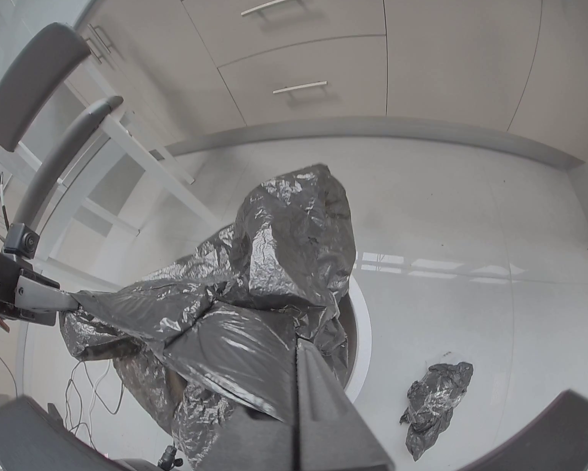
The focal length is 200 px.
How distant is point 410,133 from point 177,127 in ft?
2.865

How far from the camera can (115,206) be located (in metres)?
0.831

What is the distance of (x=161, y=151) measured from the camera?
595 millimetres

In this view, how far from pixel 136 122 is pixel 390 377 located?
943mm

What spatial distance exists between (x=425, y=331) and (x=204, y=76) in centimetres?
86.8

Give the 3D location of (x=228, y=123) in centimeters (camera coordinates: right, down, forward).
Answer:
(-23.2, -40.3, 63.3)

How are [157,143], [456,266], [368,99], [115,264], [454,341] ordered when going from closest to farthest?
[454,341] → [456,266] → [368,99] → [157,143] → [115,264]

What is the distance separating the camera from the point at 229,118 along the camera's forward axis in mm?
614

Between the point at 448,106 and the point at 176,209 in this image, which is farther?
the point at 176,209

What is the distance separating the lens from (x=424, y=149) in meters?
0.531

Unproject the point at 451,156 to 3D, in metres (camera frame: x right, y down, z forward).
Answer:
(0.490, -0.247, 0.494)

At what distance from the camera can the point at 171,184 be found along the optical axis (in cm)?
35.9

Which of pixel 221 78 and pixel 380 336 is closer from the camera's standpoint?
pixel 380 336

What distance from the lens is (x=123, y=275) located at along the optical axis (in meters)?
0.626

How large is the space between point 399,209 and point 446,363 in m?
0.356

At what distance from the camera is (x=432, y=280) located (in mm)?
367

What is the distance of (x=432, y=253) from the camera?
1.285 ft

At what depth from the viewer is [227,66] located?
1.434 ft

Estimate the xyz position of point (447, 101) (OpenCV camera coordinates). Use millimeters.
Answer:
(395, -347, 372)

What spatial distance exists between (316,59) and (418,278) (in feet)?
1.850

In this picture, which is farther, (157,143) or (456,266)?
(157,143)

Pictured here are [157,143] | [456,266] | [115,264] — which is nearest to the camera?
[456,266]

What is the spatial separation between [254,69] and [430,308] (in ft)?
2.366
